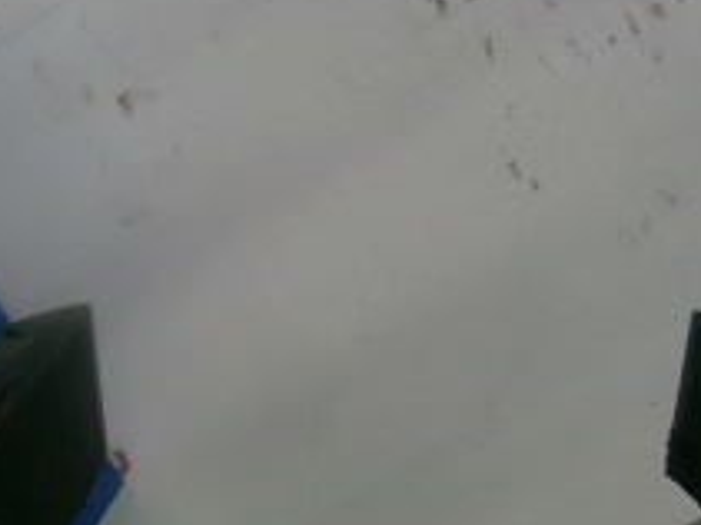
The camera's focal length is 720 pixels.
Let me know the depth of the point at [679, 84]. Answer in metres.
0.276 metres.
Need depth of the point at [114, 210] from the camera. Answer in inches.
10.3 inches.
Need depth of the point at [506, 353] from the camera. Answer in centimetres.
28.1 centimetres.
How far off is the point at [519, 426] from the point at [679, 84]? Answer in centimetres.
14.2 centimetres.
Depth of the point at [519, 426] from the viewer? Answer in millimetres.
285 millimetres.
